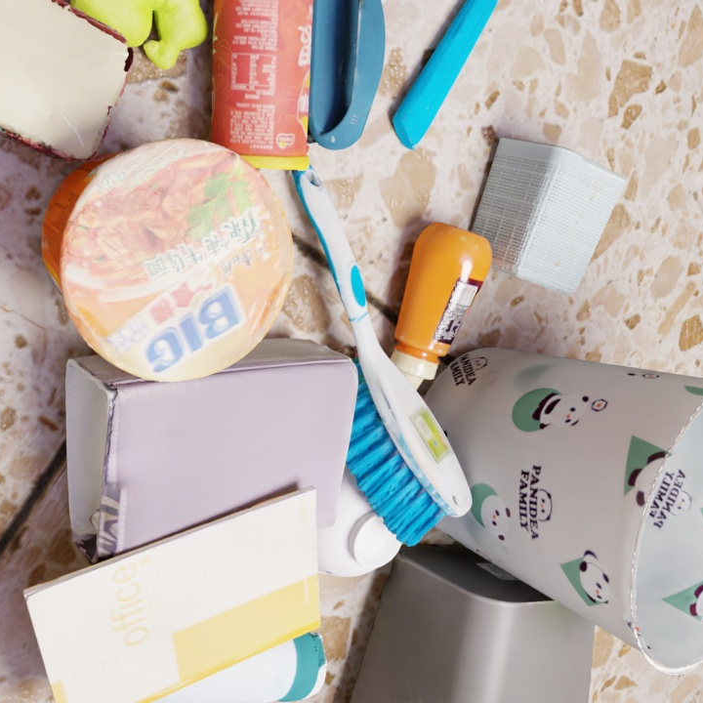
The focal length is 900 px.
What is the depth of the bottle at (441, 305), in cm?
76.1
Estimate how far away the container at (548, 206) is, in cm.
78.4
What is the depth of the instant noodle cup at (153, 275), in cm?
59.0
